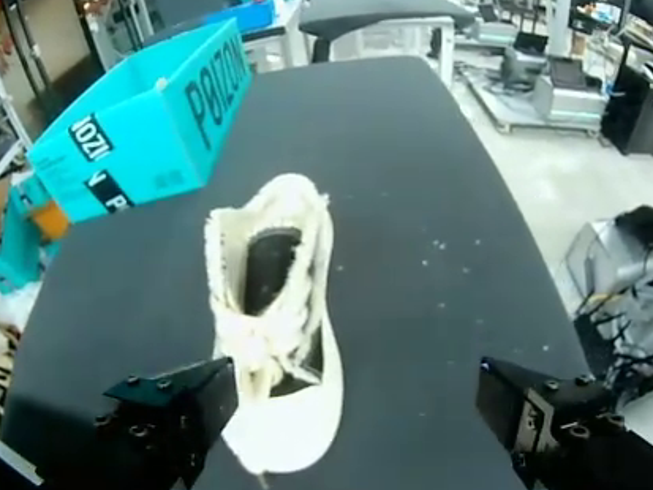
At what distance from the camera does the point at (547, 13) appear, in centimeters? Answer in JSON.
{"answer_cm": 135.3}
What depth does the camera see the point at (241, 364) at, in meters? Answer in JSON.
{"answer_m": 0.190}
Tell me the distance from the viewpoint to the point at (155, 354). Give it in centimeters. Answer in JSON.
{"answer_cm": 28.5}
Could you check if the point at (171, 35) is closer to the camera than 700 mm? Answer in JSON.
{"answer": false}
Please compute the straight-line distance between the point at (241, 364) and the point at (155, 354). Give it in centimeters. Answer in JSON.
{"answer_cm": 15.4}
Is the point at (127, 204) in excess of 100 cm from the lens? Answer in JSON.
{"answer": false}
